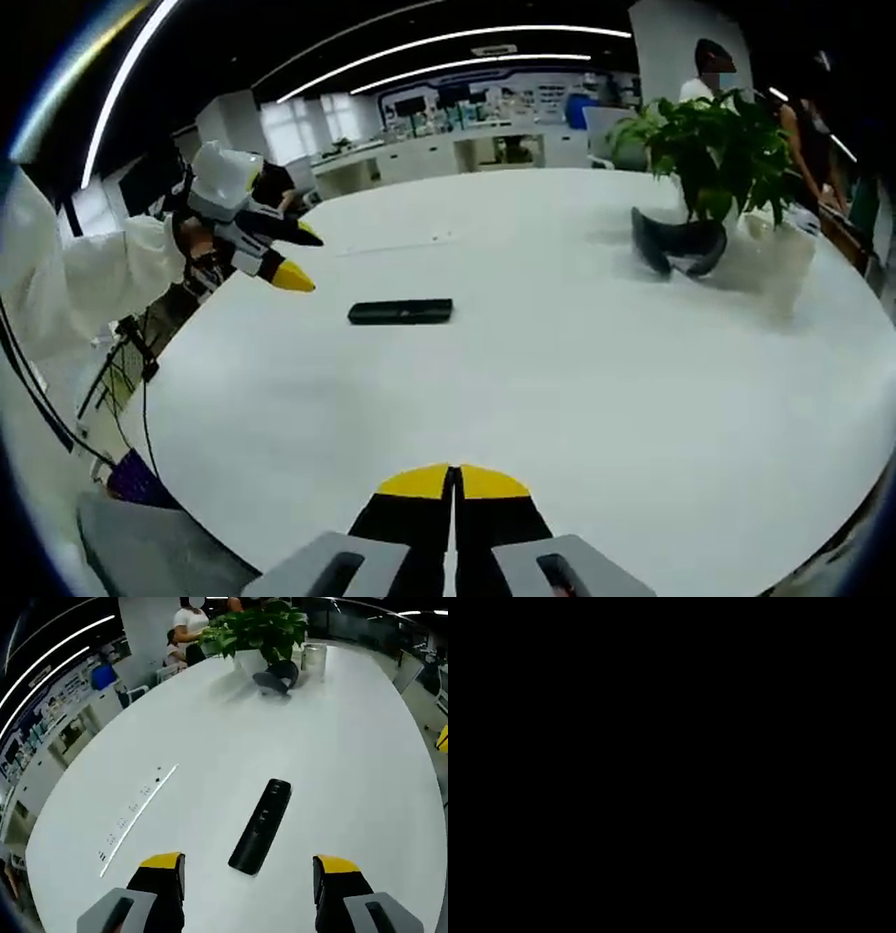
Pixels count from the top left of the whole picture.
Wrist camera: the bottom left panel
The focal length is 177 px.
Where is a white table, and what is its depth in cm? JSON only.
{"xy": [351, 745], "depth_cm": 32.8}
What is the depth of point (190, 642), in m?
1.094
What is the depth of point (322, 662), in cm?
54.1
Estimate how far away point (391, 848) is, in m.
0.181
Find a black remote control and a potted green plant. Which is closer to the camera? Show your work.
Black remote control: at (261, 825), depth ≈ 23.6 cm
Potted green plant: at (263, 630), depth ≈ 41.5 cm
Compare the depths: 23.6 < 41.5
Answer: black remote control
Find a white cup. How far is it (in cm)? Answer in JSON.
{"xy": [314, 656], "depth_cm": 53.0}
